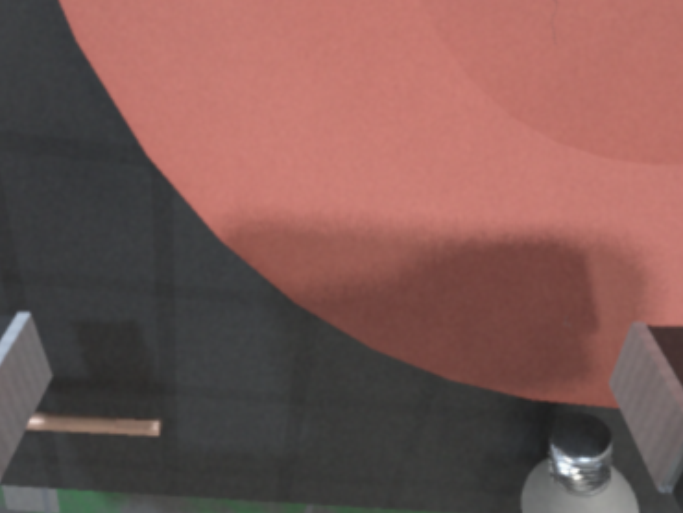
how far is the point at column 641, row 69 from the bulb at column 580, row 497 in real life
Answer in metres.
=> 0.097
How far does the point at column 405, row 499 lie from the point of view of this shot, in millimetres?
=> 183
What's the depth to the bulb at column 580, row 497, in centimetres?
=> 14.8
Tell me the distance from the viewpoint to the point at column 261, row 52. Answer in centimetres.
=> 9.0
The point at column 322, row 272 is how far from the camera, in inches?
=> 4.1
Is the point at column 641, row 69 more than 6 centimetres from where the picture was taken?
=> yes
